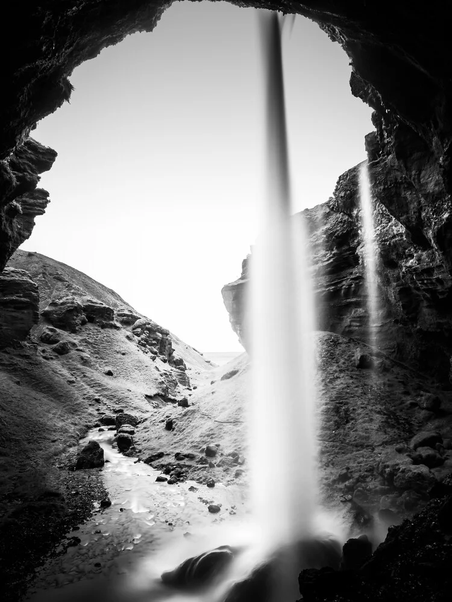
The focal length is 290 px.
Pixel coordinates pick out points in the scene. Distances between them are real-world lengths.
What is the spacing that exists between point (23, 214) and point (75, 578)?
23338 mm

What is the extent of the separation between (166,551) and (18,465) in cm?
1013

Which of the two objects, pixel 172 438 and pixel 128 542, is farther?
pixel 172 438

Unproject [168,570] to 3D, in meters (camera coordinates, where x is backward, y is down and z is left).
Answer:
(-7.86, 7.33, 1.56)

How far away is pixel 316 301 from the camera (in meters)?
22.7

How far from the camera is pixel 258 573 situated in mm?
7312

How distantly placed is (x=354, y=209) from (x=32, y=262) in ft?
180

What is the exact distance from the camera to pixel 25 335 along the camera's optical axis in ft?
97.7

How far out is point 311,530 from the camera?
9336mm

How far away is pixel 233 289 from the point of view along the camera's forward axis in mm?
26812

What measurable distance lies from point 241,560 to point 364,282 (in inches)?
695

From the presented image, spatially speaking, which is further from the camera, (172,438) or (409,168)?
(172,438)

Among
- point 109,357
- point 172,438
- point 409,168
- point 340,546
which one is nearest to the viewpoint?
point 340,546

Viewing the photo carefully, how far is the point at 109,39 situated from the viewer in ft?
42.7

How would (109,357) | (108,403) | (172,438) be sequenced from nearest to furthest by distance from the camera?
(172,438), (108,403), (109,357)

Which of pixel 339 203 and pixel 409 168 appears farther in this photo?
pixel 339 203

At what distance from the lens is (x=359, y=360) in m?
17.6

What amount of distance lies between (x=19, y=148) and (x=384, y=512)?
21.3m

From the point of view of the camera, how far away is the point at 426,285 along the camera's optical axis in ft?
45.2

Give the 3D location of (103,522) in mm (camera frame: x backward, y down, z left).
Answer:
(-10055, 7680, 4253)

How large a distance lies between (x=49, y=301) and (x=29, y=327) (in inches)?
517

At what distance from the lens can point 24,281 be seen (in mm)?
31484

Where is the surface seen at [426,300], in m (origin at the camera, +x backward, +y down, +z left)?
(-15.33, -0.05, -10.59)
